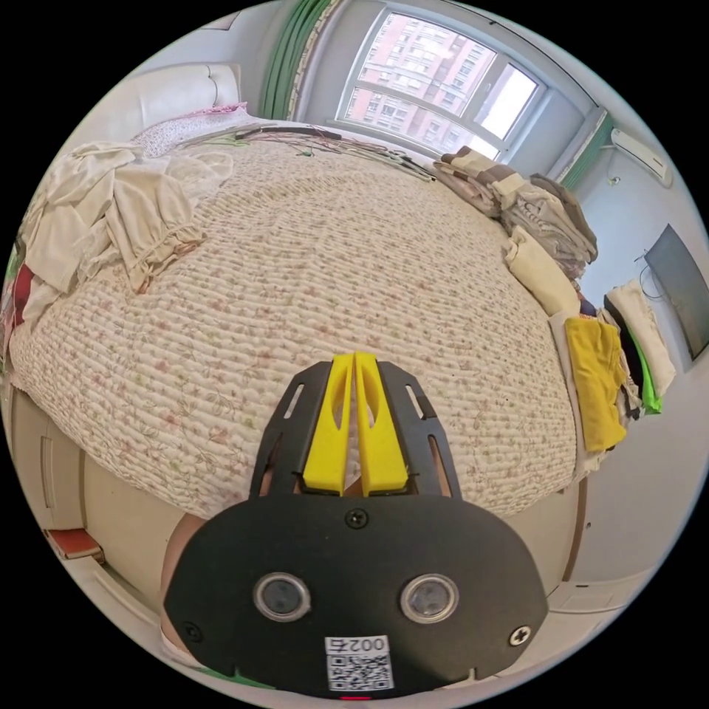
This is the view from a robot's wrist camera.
distance from the surface at (455, 319) to the surface at (309, 226)? Answer in millimeters.
Somewhere around 266mm.
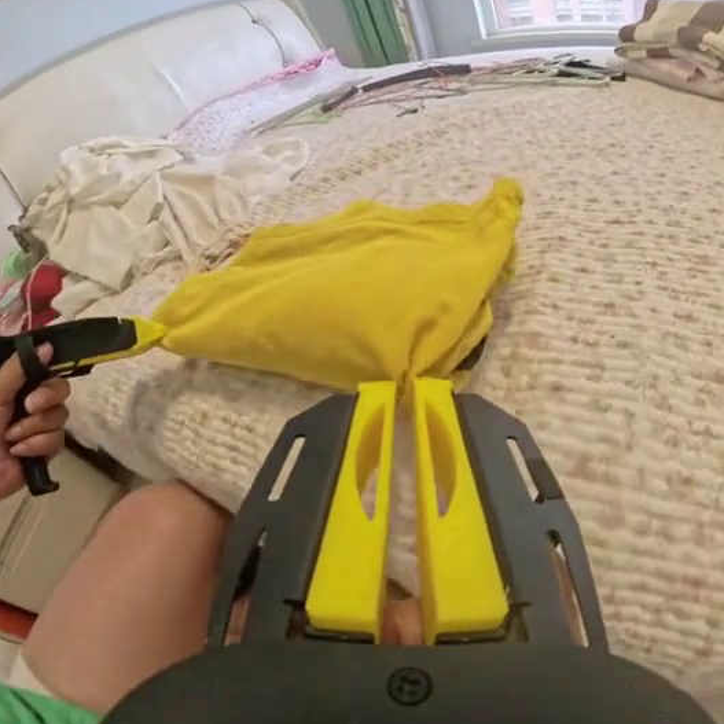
distance from the surface at (116, 302) to the surface at (120, 588)? Answer in millimeters.
Somewhere around 432mm.
